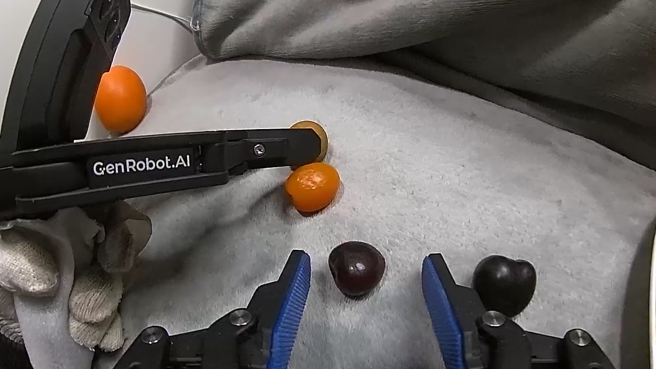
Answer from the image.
Is the dark plum at x=356, y=264's width bigger than 1.1 cm? True or false?
Answer: true
how far is it the grey blanket mound at x=592, y=3 to the dark plum at x=356, y=264
Report lengths in cm. Leave out the unit.
Answer: 18.1
